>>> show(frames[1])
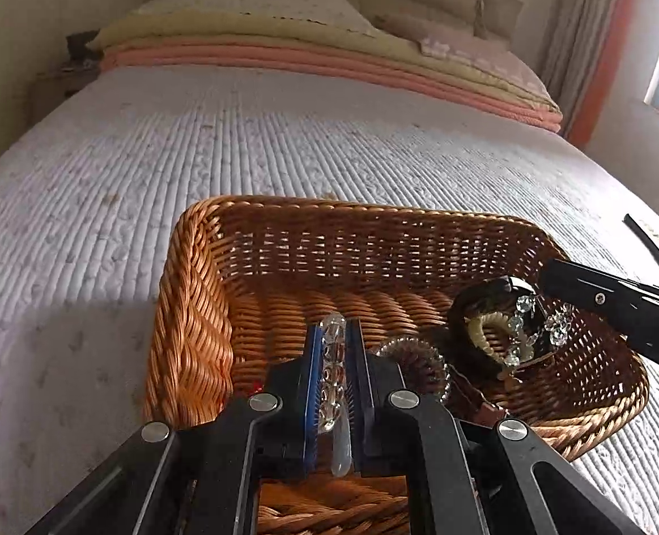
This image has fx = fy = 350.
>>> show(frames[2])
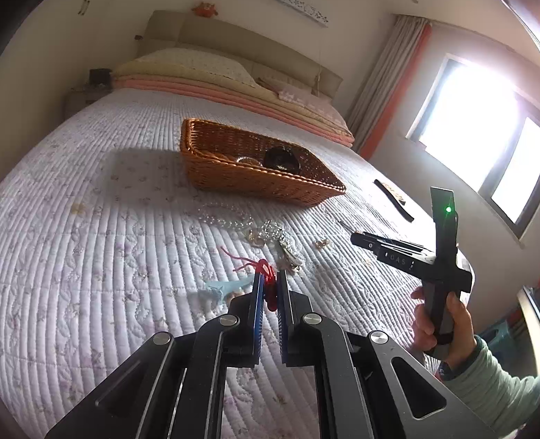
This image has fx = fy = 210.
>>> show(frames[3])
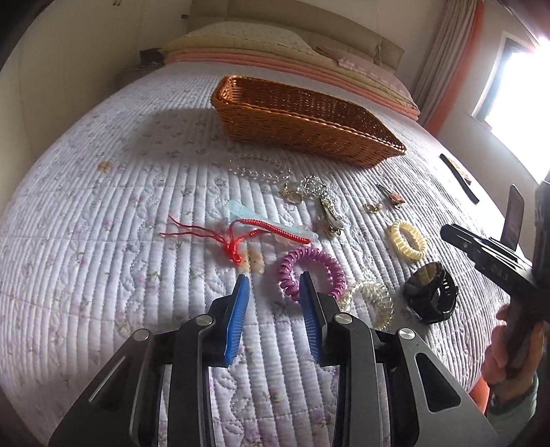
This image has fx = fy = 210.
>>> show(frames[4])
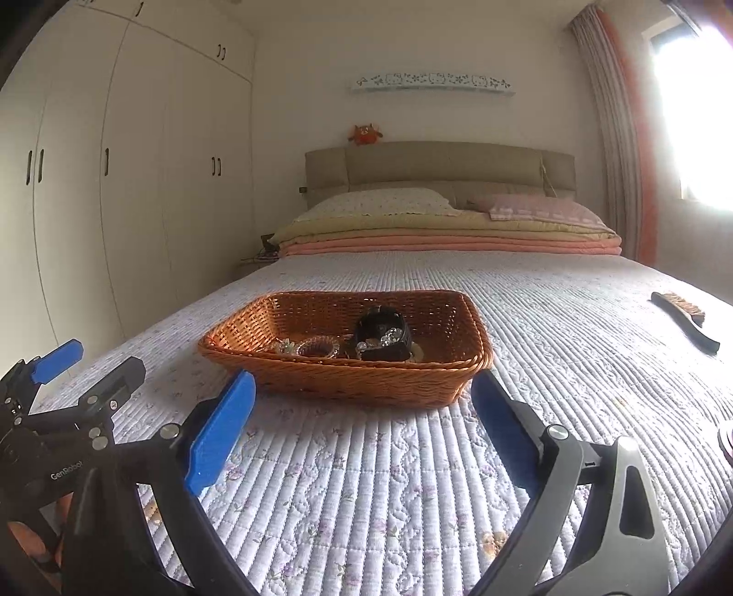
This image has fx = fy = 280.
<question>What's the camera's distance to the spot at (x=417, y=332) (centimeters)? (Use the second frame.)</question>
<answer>19.3</answer>
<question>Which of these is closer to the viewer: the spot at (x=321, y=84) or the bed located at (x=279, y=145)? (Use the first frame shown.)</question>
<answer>bed located at (x=279, y=145)</answer>
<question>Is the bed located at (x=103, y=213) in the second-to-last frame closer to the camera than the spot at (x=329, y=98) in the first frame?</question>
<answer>Yes</answer>
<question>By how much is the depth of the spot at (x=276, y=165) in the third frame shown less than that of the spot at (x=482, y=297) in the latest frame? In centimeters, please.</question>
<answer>29.1</answer>
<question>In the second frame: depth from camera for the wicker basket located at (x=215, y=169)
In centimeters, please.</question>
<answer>25.5</answer>
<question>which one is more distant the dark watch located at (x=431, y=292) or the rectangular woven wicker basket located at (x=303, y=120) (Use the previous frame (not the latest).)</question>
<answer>rectangular woven wicker basket</answer>
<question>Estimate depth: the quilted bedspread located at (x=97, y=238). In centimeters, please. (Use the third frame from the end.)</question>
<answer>15.9</answer>
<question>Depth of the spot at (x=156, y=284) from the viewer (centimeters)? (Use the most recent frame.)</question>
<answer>110.5</answer>
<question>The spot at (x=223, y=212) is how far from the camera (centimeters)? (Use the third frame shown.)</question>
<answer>18.0</answer>
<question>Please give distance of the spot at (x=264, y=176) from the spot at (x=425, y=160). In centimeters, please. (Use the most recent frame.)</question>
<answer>118.0</answer>
